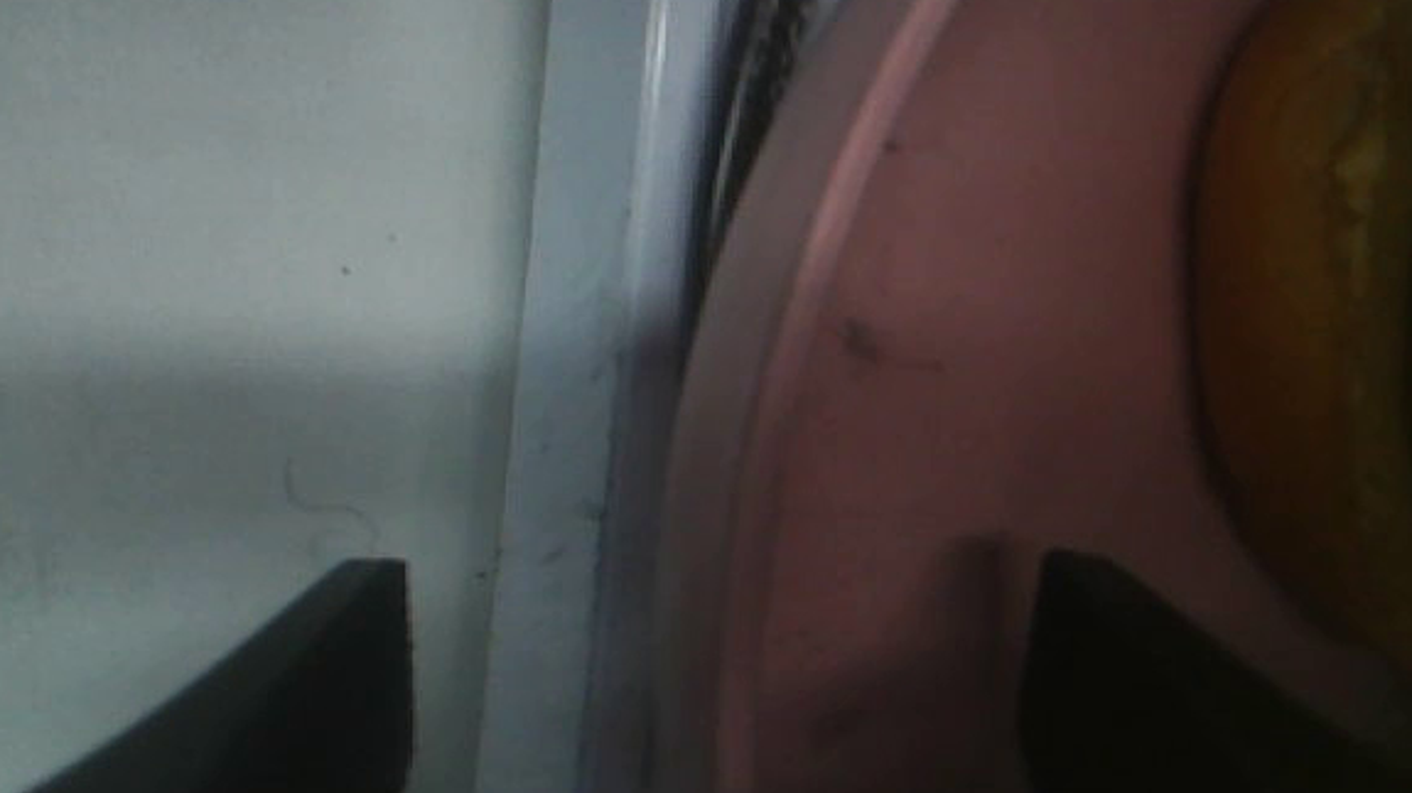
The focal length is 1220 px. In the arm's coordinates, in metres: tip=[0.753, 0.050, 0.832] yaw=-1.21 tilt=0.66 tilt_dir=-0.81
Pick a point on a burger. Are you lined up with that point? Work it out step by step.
Burger: at (1346, 278)
Where the gripper would land if lowered straight down: (468, 517)
Gap right in the image: about 0.075 m
Gap up in the image: about 0.035 m
Image right, in the arm's axes = (cos(yaw), sin(yaw)) = (cos(-1.21), sin(-1.21)) = (0.353, -0.936)
Image up, in the arm's axes = (-sin(yaw), cos(yaw)) = (0.936, 0.353)
Move = gap right * image right + gap up * image up = 0.075 * (0.353, -0.936) + 0.035 * (0.936, 0.353) = (0.059, -0.058) m
Goal = tip + move = (0.753, 0.050) + (0.059, -0.058) = (0.812, -0.008) m
Length of the move = sqrt(0.059^2 + (-0.058)^2) = 0.083 m
Lined up (within 0.02 m)? 0.083 >= 0.02, so no
